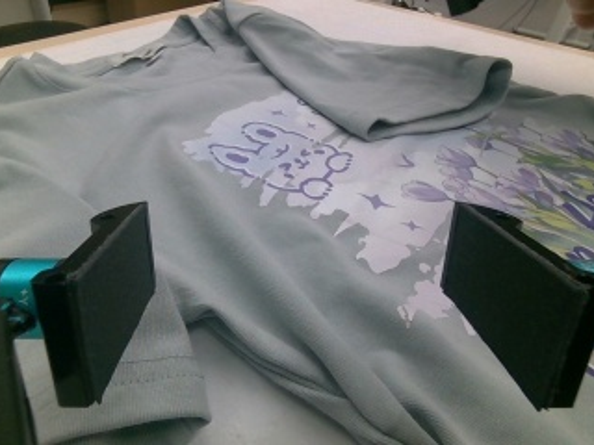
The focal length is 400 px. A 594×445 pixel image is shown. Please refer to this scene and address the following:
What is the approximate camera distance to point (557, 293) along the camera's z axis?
7.4cm

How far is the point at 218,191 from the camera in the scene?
7.69 inches

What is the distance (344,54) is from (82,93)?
0.208 meters

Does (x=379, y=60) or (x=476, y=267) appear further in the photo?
(x=379, y=60)

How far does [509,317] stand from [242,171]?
0.156 meters

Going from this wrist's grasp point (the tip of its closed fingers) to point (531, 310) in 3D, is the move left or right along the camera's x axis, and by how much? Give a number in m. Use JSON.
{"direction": "right", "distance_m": 0.044}

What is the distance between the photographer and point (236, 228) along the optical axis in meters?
0.177

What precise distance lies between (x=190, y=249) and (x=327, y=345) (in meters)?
0.071

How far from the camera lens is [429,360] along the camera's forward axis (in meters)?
0.143

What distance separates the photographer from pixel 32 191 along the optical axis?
0.575ft

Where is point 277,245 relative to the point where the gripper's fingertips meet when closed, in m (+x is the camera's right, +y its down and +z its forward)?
(-0.009, 0.003, 0.062)

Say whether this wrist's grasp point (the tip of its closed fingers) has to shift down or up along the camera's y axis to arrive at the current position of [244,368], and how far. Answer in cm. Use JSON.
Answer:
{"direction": "down", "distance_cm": 4.1}

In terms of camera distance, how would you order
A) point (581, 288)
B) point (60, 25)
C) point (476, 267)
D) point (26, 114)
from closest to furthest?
point (581, 288), point (476, 267), point (26, 114), point (60, 25)

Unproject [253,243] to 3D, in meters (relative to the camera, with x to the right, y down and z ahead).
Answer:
(-0.019, 0.009, 0.171)

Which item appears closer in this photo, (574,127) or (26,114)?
(26,114)

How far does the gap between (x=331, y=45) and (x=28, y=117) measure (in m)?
0.242

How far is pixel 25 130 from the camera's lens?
0.674 ft

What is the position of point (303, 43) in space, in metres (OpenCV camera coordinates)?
(0.005, -0.146, 0.330)

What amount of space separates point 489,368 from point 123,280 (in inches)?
4.92

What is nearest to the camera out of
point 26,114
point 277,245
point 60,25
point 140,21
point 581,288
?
point 581,288

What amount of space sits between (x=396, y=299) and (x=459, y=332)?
2.5cm

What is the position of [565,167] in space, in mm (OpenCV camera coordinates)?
(160, -33, 255)

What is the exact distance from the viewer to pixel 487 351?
0.150m

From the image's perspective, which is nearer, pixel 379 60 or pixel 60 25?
pixel 379 60

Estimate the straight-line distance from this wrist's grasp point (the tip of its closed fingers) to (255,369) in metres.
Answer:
0.047

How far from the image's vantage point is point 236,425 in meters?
0.118

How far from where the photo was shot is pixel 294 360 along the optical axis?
0.136 meters
